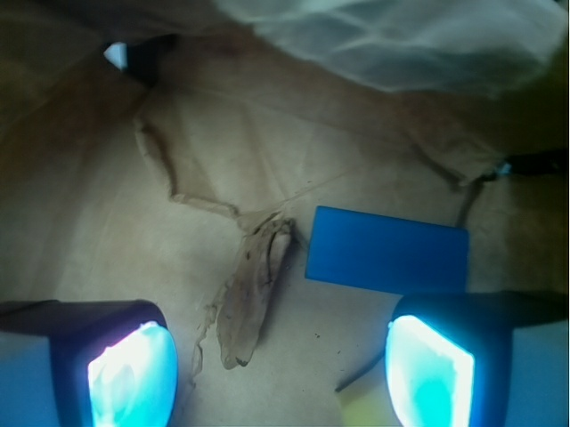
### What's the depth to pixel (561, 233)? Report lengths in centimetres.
approximately 8.4 cm

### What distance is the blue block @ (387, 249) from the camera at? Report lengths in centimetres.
approximately 11.1 cm

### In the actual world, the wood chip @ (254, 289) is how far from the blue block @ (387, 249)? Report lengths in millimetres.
approximately 53 mm

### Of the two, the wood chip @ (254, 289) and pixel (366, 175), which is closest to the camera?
the wood chip @ (254, 289)

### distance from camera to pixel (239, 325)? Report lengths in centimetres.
approximately 11.1 cm

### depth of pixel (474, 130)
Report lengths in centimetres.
approximately 10.0 cm

